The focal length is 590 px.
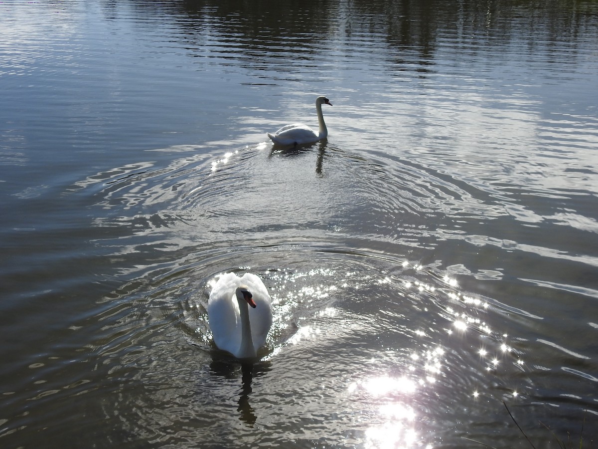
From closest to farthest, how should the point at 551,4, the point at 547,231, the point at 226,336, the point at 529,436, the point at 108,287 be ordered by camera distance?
the point at 529,436
the point at 226,336
the point at 108,287
the point at 547,231
the point at 551,4

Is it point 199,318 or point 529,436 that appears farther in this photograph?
point 199,318

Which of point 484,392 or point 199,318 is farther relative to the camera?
point 199,318

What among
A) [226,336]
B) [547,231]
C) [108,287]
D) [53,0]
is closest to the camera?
[226,336]

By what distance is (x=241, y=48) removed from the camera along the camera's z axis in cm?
3100

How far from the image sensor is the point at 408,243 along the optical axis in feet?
31.3

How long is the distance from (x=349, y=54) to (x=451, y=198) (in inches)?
778

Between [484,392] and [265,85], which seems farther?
[265,85]

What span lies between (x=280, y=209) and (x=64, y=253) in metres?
3.79

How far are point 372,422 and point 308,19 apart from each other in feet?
137

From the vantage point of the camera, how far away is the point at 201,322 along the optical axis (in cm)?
742

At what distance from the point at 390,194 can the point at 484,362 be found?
5.30 meters

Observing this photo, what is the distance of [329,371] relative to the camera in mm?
6625

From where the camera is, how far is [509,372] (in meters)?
6.57

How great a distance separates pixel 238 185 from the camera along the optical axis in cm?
1214

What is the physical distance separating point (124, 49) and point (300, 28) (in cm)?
1333

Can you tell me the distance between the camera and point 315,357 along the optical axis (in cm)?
684

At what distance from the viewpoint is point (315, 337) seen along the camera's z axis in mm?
7168

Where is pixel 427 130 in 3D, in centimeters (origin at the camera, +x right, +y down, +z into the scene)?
(349, -253, 1609)

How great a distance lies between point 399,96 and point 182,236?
512 inches

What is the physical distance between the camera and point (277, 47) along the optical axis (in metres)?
31.3

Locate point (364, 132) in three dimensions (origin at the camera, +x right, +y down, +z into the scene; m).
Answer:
(1.76, -2.47, 16.05)

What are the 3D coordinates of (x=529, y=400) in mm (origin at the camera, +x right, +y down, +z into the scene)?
(2385, 1819, 6129)
